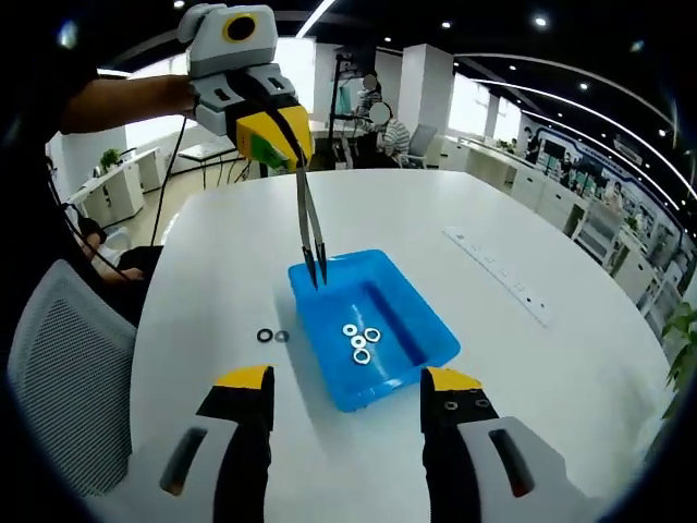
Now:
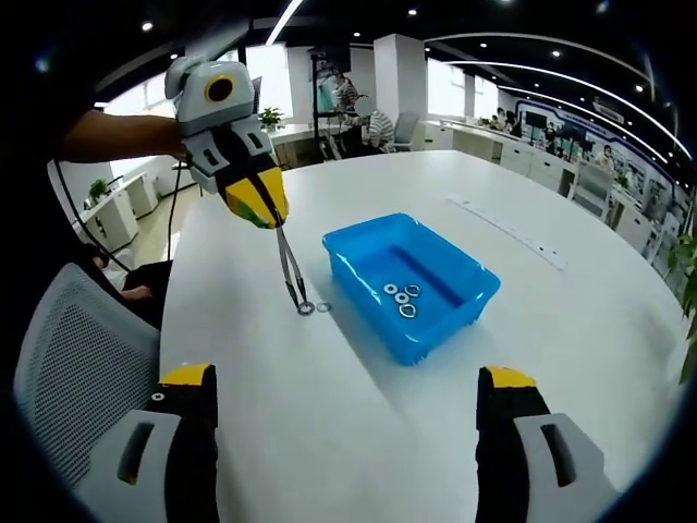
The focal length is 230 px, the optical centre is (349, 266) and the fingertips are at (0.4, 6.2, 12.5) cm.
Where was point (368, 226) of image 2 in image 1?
[340, 260]
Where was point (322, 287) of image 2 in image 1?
[285, 314]
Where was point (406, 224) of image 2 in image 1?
[381, 263]
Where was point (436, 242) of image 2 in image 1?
[405, 289]
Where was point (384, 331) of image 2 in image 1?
[328, 378]
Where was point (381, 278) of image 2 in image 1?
[343, 316]
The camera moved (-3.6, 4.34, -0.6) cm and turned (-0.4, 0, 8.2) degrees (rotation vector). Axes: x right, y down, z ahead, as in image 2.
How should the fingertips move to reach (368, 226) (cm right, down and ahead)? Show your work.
Same point in image 1: (340, 260)
Lens distortion: small
With the camera's turn undone = (340, 260) rotated by (0.4, 0, -8.2) degrees = (339, 260)
Shift in y = 260 - 226 = 34 px
Pixels from centre = 260 - 266 = -6 px
Depth = (focal length * move down - pixels from centre * move ahead) / shift = (230 * 4.34 - (-6) * (-0.6)) / 34 = (998.2 - 3.6) / 34 = 994.6 / 34 = 29.3 cm
Right of the camera = (x - centre x) * depth / focal length = (368 - 349) * 29.3 / 230 = 2.4 cm
Down from the camera = (y - centre y) * depth / focal length = (226 - 266) * 29.3 / 230 = -5.1 cm
From the fingertips = (right, down, depth) - fingertips = (2.4, -5.1, 29.3) - (0.4, 6.2, 12.5) = (2.0, -11.3, 16.8) cm
Between the fingers? no
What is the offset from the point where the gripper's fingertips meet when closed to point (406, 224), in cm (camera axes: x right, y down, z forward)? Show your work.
Same point in image 1: (381, 263)
Lens distortion: small
With the camera's turn undone = (381, 263) rotated by (0.4, 0, -8.2) degrees = (380, 257)
Shift in y = 257 - 224 = 33 px
Pixels from centre = 257 - 266 = -9 px
Depth = (focal length * move down - pixels from centre * move ahead) / shift = (230 * 4.34 - (-9) * (-0.6)) / 33 = (998.2 - 5.4) / 33 = 992.8 / 33 = 30.1 cm
Right of the camera ≈ 7.7 cm
Down from the camera ≈ -5.6 cm
From the fingertips = (right, down, depth) - fingertips = (7.7, -5.6, 30.1) - (0.4, 6.2, 12.5) = (7.3, -11.8, 17.6) cm
Between the fingers? no
